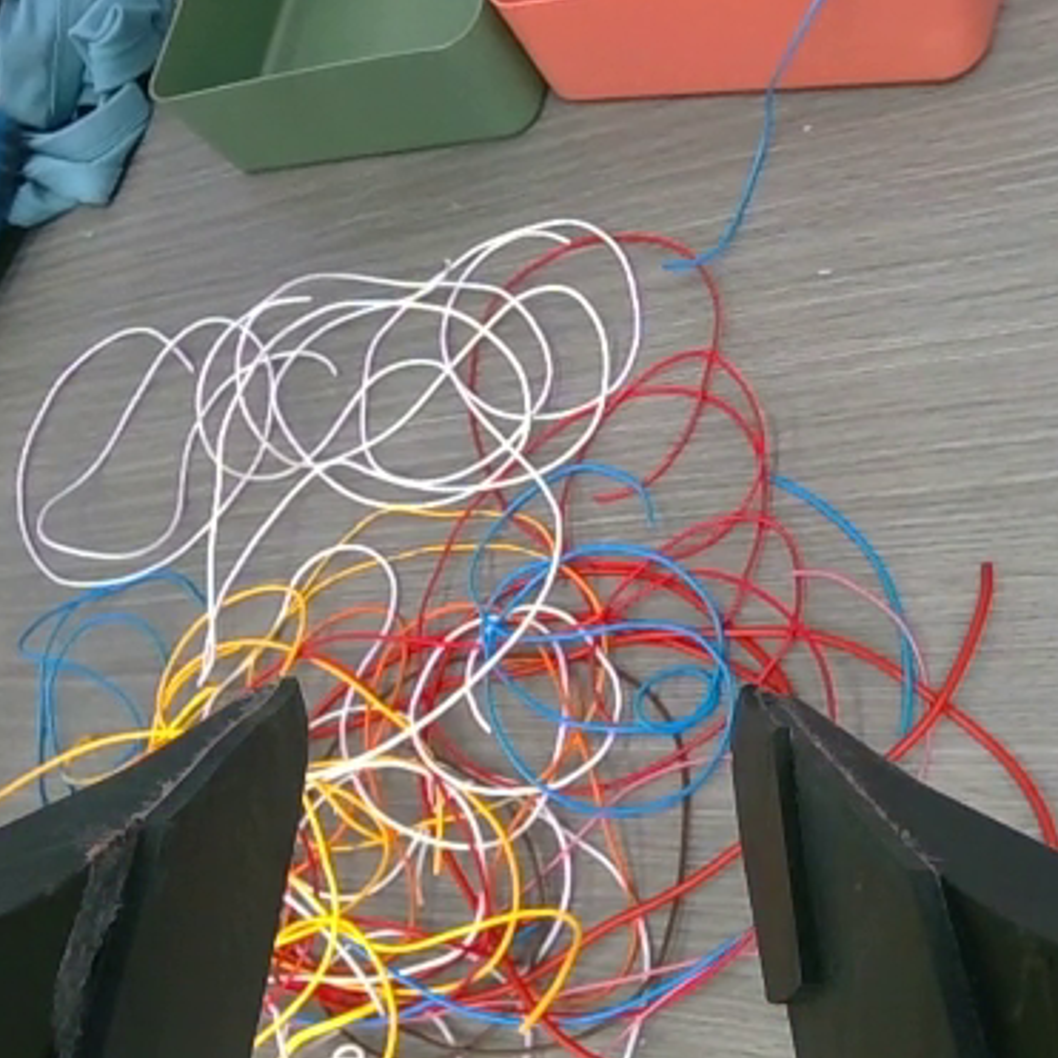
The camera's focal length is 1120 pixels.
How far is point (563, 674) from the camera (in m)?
0.385
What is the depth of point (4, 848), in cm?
9.0
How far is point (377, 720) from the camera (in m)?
0.419
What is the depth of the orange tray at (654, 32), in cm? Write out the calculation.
Actual size ≈ 18.8 cm
Opposite edges: (494, 2), (999, 2)
Apparent size = 999 − 494 = 505 px
Depth = focal length × actual size / apparent size = 1120 × 18.8 / 505 = 41.7 cm
